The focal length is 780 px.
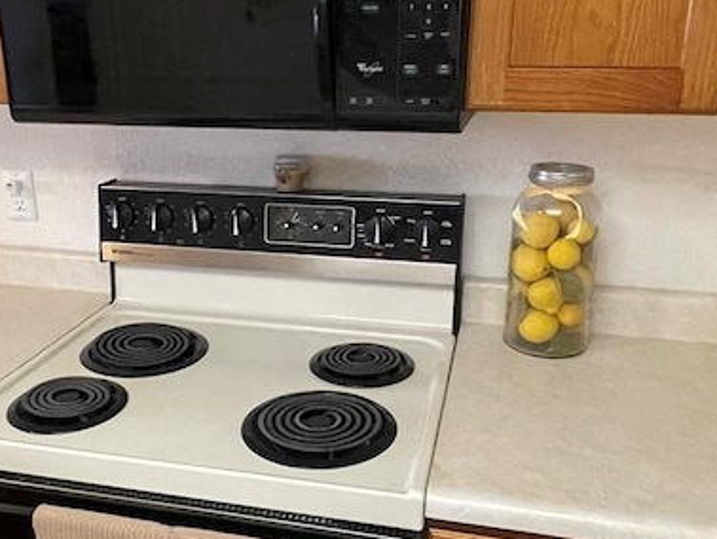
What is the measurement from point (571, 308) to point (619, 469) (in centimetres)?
36

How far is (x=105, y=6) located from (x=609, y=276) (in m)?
0.98

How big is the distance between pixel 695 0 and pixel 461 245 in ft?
1.79

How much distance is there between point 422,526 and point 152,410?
457mm

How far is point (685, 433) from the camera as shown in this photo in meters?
1.13

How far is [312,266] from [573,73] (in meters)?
0.59

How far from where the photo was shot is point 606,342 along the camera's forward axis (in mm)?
1421

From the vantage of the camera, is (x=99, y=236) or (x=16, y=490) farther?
(x=99, y=236)

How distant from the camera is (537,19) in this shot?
1.06 meters

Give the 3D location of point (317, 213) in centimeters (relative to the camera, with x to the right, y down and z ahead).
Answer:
(-8, -10, 143)

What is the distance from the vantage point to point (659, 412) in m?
1.19

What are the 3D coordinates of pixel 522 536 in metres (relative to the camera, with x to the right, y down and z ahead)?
(0.21, 0.34, 1.00)

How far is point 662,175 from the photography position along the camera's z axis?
138 cm

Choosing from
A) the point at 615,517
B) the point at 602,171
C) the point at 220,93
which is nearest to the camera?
the point at 615,517

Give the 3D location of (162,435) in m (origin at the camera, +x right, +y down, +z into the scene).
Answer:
(-0.29, 0.24, 1.12)

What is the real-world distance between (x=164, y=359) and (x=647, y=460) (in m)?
0.77

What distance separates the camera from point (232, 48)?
1.14 m

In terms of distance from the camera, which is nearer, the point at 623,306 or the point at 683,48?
the point at 683,48

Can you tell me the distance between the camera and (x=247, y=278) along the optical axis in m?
1.50

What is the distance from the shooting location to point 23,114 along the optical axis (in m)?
1.24

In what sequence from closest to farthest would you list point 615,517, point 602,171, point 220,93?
1. point 615,517
2. point 220,93
3. point 602,171

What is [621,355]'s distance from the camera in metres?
1.37

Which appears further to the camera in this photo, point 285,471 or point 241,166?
point 241,166
